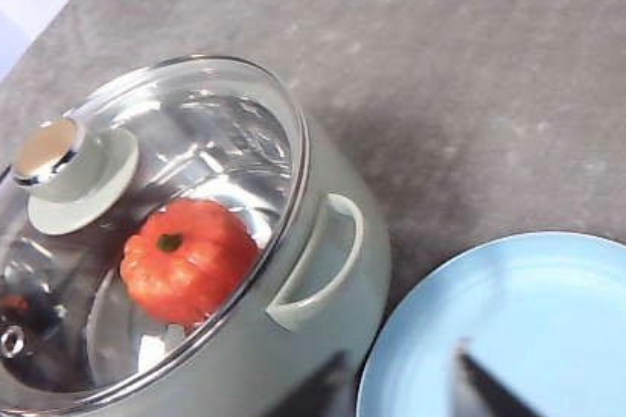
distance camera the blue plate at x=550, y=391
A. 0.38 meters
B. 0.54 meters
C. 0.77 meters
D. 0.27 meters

A

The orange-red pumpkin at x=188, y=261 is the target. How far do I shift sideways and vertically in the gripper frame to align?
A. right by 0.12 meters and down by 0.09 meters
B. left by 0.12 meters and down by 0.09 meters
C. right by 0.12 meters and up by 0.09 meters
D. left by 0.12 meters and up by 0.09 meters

B

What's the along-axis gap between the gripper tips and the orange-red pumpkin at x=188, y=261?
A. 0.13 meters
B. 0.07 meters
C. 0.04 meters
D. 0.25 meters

D

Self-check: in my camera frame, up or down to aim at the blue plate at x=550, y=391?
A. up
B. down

B

